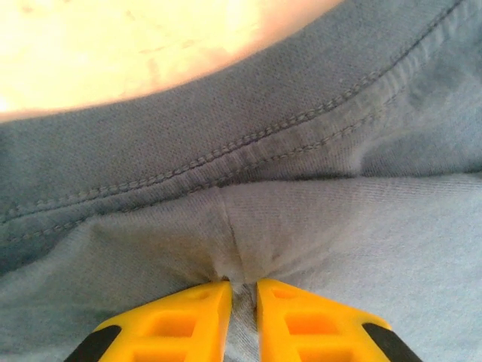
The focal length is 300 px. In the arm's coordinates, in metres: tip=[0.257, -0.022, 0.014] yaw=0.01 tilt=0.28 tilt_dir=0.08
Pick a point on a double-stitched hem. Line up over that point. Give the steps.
Double-stitched hem: at (265, 137)
Going straight down, the gripper lands at: (239, 294)
Offset right in the picture ≈ 0.008 m
Offset up in the picture ≈ 0.049 m
Picture right, in the arm's axes = (cos(yaw), sin(yaw)) = (cos(0.01), sin(0.01)) = (1.000, 0.010)
Picture up, in the arm's axes = (-sin(yaw), cos(yaw)) = (-0.010, 1.000)
Move = offset right · picture right + offset up · picture up = 0.008 · (1.000, 0.010) + 0.049 · (-0.010, 1.000) = (0.008, 0.049) m
New position = tip + move = (0.257, -0.022) + (0.008, 0.049) = (0.265, 0.027) m
Length of the move = √(0.008² + 0.049²) = 0.050 m
Lined up to begin with (within 0.02 m)? 0.050 ≥ 0.02, so no
